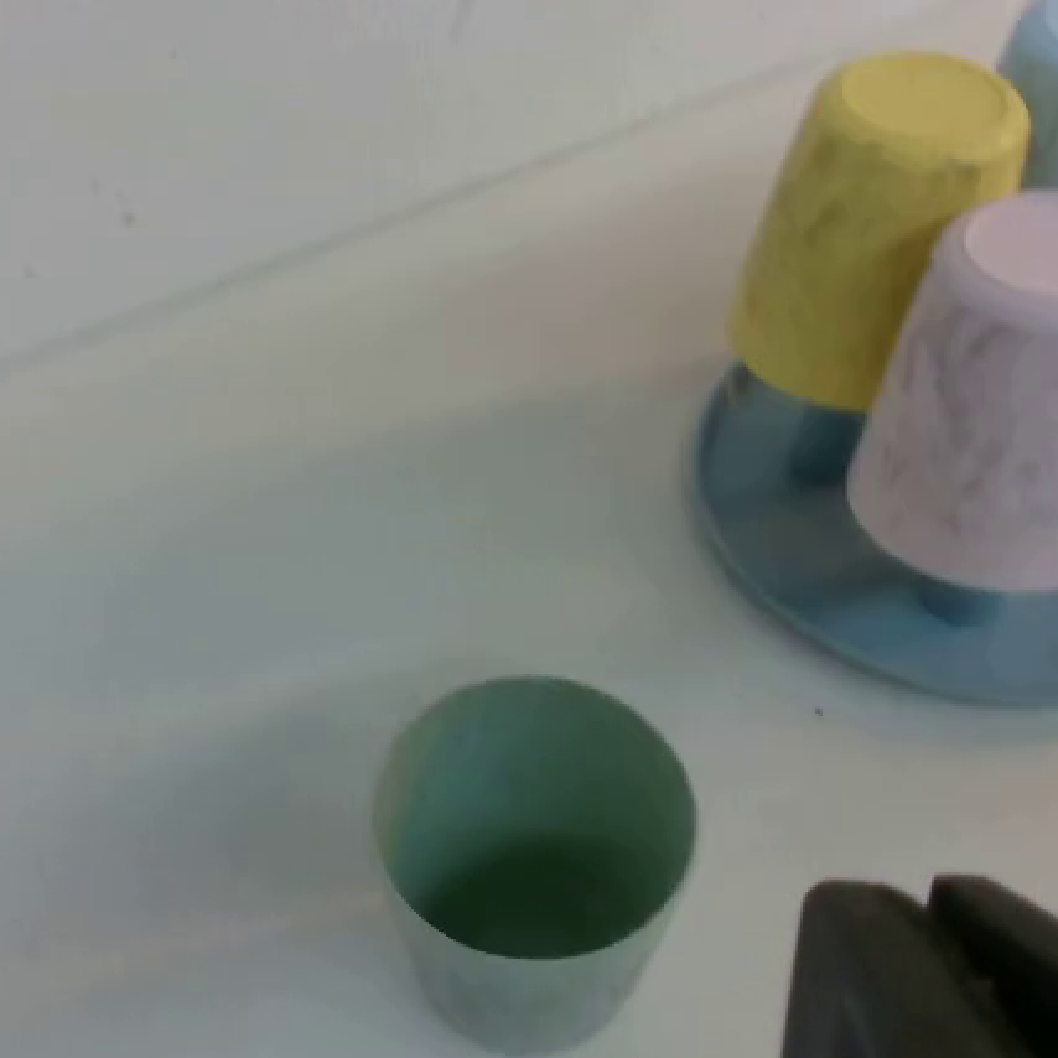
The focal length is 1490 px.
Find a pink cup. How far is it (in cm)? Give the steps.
Pixel: (984, 472)
Edges: (983, 209), (983, 588)
Span in the image = 588 - 209 = 379 px
Physical span ~ 10.1 cm
Distance from the camera = focal length * physical span / span in the image = 1490 * 10.1 / 379 = 39.7 cm
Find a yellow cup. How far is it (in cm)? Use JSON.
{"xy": [913, 137], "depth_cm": 40.3}
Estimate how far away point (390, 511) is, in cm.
53.5
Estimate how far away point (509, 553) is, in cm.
51.4
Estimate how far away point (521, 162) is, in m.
0.65
